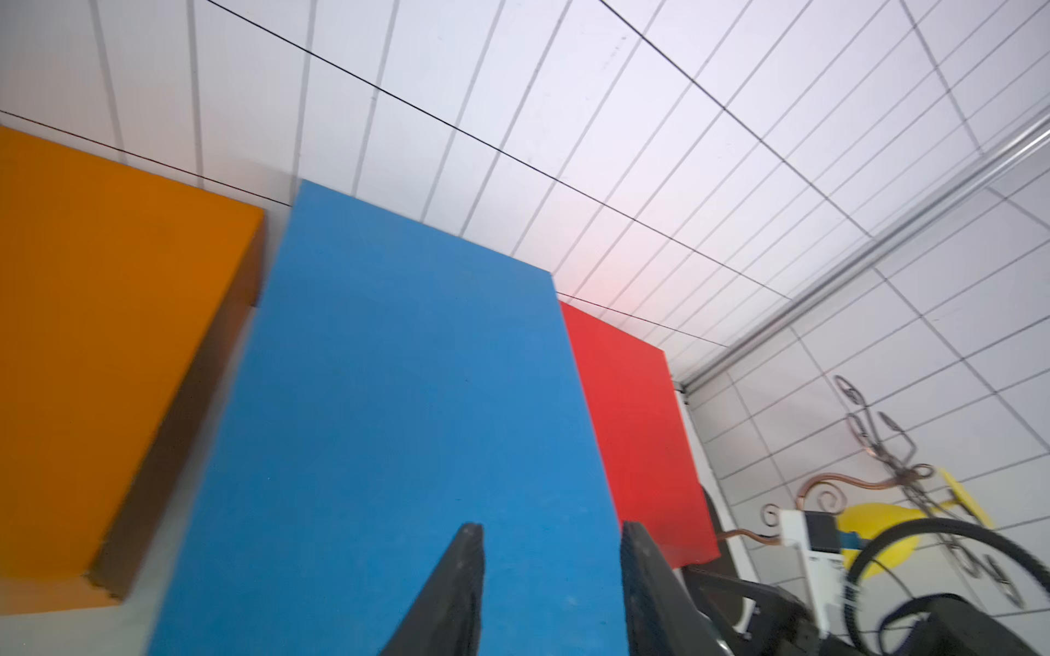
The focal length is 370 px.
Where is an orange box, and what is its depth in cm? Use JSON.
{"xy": [112, 340], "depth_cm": 27.1}
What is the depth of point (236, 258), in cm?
36.3
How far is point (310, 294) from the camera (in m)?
0.265
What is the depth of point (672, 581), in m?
0.076
